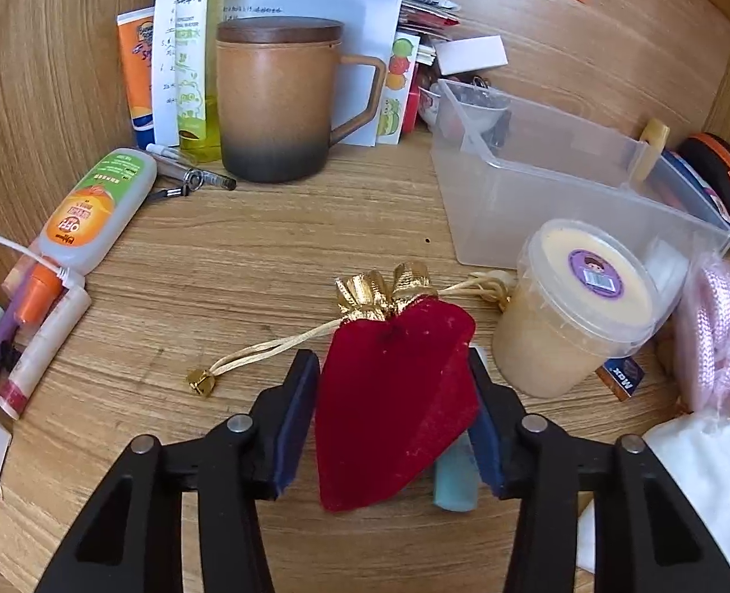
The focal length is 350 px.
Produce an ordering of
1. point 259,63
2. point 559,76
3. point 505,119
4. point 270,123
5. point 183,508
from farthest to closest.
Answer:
point 559,76
point 505,119
point 270,123
point 259,63
point 183,508

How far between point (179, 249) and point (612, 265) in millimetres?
229

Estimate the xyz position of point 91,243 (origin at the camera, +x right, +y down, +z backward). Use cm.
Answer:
(-16.3, -2.7, -15.5)

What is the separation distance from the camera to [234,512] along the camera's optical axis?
0.173 feet

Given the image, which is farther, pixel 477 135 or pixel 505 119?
pixel 505 119

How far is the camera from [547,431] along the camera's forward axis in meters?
0.07

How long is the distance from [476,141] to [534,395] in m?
0.13

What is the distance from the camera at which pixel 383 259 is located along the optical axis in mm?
198

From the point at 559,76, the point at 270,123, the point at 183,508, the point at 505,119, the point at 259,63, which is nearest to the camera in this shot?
the point at 183,508

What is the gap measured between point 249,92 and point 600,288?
0.713 ft

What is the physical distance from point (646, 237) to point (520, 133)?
16.7 centimetres

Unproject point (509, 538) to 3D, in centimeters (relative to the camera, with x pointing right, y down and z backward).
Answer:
(5.5, 9.8, -10.3)

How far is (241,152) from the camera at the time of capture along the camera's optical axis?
0.696 feet

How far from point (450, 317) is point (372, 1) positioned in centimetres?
24.0

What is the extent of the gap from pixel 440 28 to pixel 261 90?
170mm

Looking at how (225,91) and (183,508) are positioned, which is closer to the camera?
(183,508)

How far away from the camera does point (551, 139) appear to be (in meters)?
0.28

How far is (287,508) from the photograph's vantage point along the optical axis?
10.8 cm

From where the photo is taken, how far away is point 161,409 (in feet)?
0.40

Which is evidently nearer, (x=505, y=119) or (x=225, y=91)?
(x=225, y=91)

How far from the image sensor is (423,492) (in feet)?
0.38

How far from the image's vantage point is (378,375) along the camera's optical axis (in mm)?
114

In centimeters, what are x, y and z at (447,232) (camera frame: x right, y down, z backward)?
(5.5, -4.2, -22.3)
